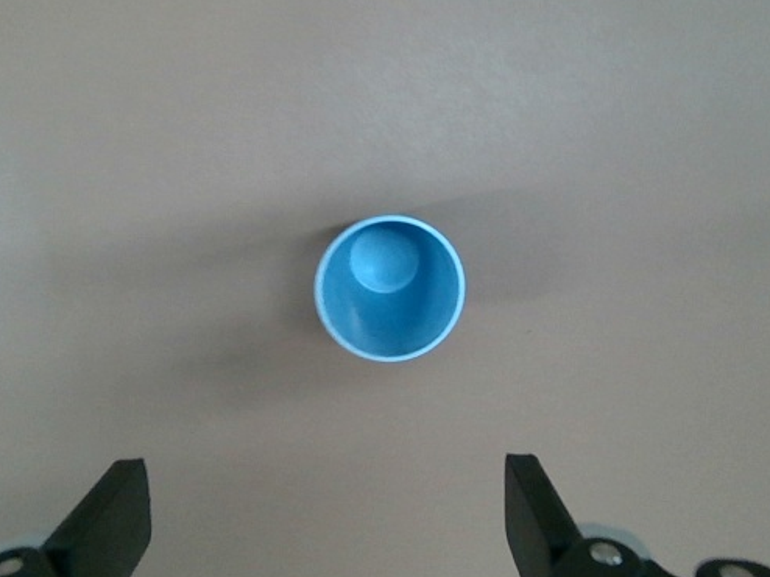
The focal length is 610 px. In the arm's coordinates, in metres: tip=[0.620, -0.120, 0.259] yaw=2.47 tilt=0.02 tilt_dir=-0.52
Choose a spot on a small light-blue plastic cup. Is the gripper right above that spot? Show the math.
Small light-blue plastic cup: pixel (388, 279)
Where the gripper would land: (355, 291)
Offset right in the picture ≈ 0.023 m
Offset up in the picture ≈ 0.004 m
Picture right, in the arm's axes = (cos(yaw), sin(yaw)) = (cos(2.47), sin(2.47)) = (-0.783, 0.622)
Picture up, in the arm's axes = (-sin(yaw), cos(yaw)) = (-0.622, -0.783)
Move = offset right × picture right + offset up × picture up = 0.023 × (-0.783, 0.622) + 0.004 × (-0.622, -0.783) = (-0.020, 0.011) m
New position = tip + move = (0.620, -0.120) + (-0.020, 0.011) = (0.600, -0.109) m
Distance to move = √((-0.020)² + 0.011²) = 0.023 m
Lined up (within 0.02 m)? 0.023 ≥ 0.02, so no
